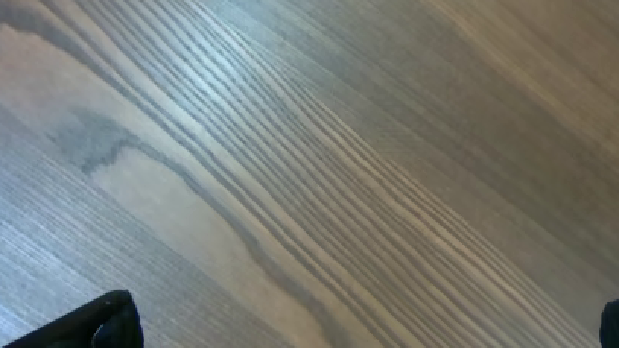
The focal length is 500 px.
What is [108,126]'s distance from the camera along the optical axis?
1.252 ft

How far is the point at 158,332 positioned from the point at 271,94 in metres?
0.187

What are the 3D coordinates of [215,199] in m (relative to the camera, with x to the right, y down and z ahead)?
(-0.067, 0.018, 0.377)

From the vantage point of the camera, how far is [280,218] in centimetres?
37.6

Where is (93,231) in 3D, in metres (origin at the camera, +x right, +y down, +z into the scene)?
(-0.149, 0.040, 0.373)

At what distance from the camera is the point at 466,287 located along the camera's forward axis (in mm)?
372

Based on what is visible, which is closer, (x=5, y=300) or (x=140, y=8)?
(x=5, y=300)

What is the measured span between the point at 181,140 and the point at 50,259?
118mm

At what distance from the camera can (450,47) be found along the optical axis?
394 millimetres

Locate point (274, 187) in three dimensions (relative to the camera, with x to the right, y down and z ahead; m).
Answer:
(-0.025, 0.010, 0.379)

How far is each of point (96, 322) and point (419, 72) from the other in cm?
34.3

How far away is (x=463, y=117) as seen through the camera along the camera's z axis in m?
0.387

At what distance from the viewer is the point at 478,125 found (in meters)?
0.387

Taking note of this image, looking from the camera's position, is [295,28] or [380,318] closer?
[380,318]

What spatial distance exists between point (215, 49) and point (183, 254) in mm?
155

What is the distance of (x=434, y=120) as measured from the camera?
38.7 centimetres

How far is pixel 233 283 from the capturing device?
370mm

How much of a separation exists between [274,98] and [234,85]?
0.031m

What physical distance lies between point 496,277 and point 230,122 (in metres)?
0.237

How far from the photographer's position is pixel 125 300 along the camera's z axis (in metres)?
0.100
